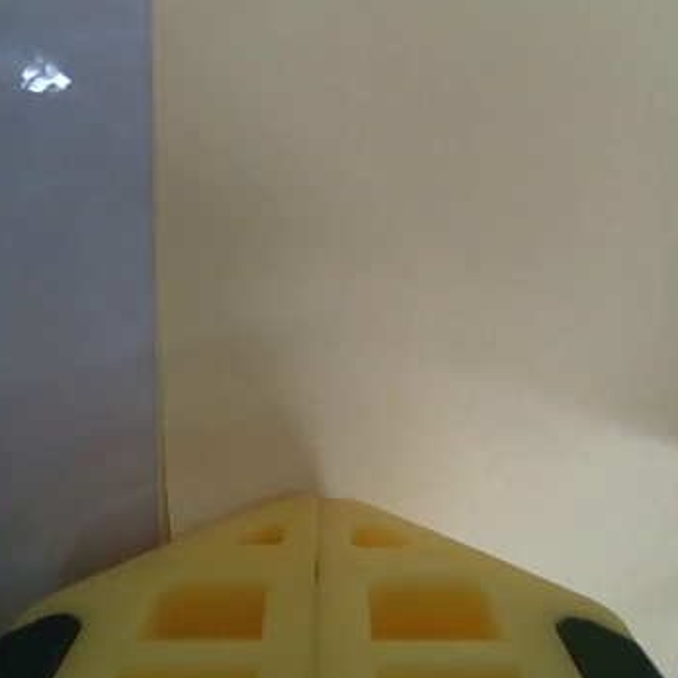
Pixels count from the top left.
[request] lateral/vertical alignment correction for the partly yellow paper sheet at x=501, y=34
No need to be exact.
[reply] 22 millimeters right and 55 millimeters up.
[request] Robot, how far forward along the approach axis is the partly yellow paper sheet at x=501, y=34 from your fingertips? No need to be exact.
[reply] Around 24 millimeters.
